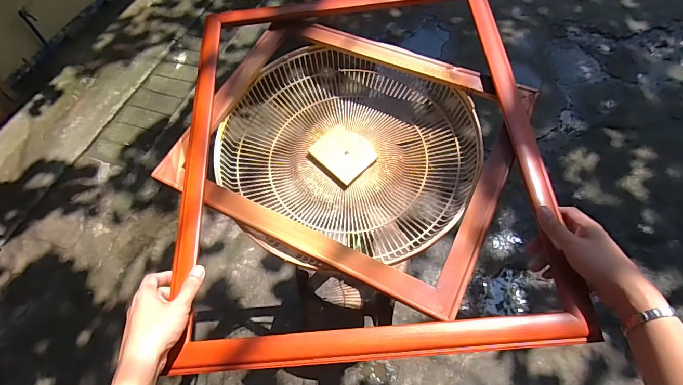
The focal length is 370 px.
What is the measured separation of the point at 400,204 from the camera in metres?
0.633

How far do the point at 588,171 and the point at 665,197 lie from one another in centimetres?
29.4

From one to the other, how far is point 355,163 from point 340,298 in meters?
0.489

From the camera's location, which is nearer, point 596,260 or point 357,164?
point 596,260

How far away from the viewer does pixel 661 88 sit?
188.8 cm

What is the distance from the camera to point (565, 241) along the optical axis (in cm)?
44.6

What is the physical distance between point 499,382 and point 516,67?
64.00 inches

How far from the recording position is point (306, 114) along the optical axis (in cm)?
72.9

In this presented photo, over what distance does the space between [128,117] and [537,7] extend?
244.4 cm

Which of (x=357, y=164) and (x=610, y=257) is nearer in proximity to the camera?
(x=610, y=257)

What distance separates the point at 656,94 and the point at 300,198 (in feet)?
6.715

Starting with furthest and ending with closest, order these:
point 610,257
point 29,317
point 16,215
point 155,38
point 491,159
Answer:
point 155,38, point 16,215, point 29,317, point 491,159, point 610,257

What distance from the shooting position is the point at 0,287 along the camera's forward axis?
155.6 cm

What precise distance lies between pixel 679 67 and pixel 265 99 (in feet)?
7.614

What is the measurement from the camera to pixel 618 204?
5.186ft

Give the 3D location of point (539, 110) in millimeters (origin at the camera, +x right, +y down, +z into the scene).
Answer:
(1020, -425, 1914)

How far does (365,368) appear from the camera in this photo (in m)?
1.306

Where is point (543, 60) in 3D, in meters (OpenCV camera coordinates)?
(1.126, -0.733, 2.066)

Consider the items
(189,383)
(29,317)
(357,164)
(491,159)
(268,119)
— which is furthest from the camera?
(29,317)

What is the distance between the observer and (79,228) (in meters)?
1.685

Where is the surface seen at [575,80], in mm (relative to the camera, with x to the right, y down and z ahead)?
(1249, -599, 1985)

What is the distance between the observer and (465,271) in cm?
49.3

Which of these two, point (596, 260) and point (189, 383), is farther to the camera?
point (189, 383)
